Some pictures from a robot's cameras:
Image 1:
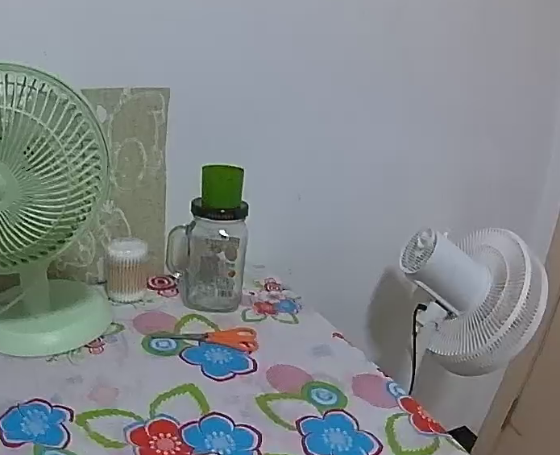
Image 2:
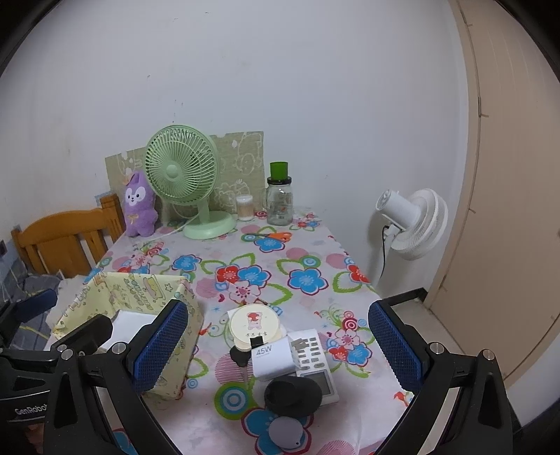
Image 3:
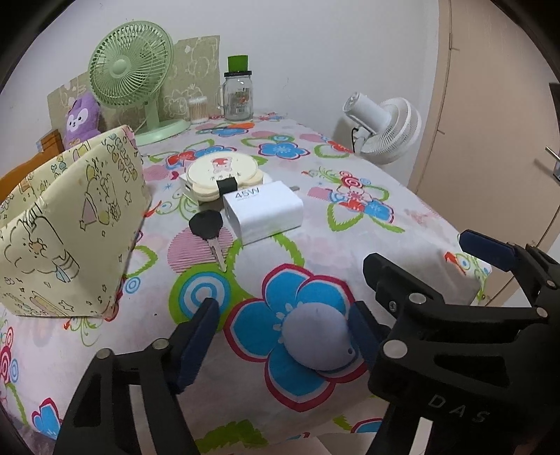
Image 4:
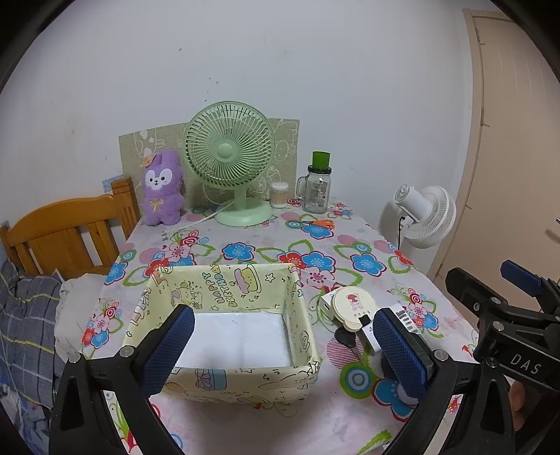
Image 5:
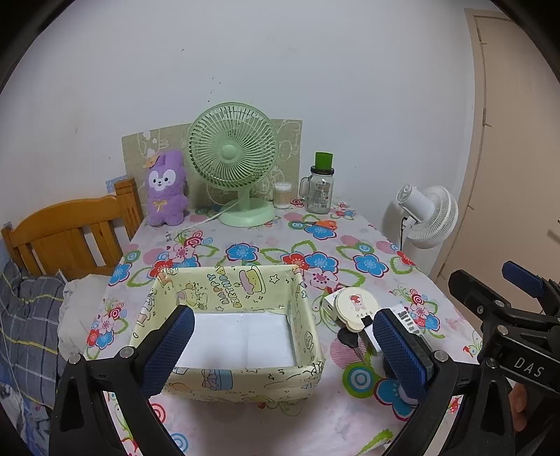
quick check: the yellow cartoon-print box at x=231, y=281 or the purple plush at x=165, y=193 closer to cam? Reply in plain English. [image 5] The closer one is the yellow cartoon-print box.
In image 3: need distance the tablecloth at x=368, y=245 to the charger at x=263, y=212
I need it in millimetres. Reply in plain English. Just about 91 mm.
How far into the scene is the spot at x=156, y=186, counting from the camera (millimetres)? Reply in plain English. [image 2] That's 486 mm.
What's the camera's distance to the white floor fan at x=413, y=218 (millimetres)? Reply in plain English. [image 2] About 657 mm from the camera.
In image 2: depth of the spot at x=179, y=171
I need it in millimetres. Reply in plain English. Close to 454 mm.
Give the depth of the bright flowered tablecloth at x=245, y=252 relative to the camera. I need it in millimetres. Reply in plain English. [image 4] It's roughly 469 mm from the lens.
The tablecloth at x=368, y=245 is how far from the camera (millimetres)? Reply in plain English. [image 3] 171 mm.
